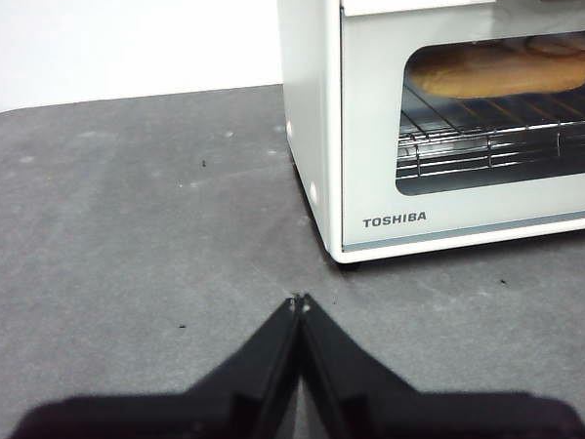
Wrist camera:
Operator: From the camera's viewpoint, is the counter near column 126, row 228 closer in than point column 282, row 273?
Robot: no
Operator: From the camera's viewpoint, is point column 438, row 234 closer in than point column 396, row 102?
Robot: no
Operator: From the camera's viewpoint, is point column 65, row 373 closer in than point column 88, row 35?
Robot: yes
Operator: What distance separates point column 206, row 314 from the camera (centimeters)? Just the number.
Robot: 29.4
Operator: Point column 195, row 272 is how far from the camera (centimeters)? Just the number.
Robot: 33.2
Operator: Distance between the counter near column 126, row 228 and point column 88, row 35 please
Give it in centimeters. Just the number.
Robot: 42.2
Operator: How far from point column 65, row 373 is point column 438, row 234 (centimeters)? Just the number.
Robot: 24.4
